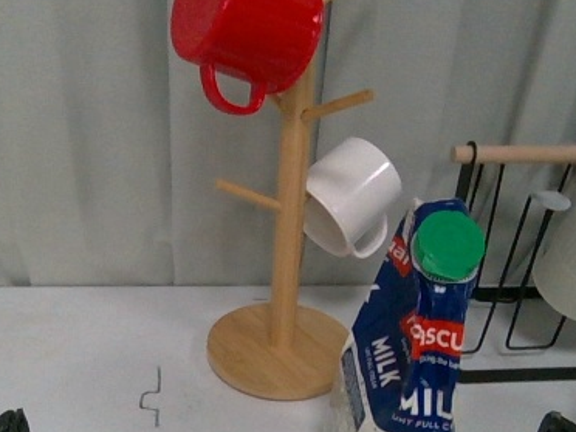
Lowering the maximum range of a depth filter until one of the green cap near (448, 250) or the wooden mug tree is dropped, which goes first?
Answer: the wooden mug tree
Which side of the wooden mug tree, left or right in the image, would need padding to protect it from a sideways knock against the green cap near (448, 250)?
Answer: right
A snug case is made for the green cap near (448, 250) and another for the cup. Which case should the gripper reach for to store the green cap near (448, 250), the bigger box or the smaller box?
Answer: the smaller box
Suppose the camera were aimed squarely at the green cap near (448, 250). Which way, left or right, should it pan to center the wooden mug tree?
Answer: left
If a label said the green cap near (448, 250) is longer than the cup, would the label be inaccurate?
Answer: yes
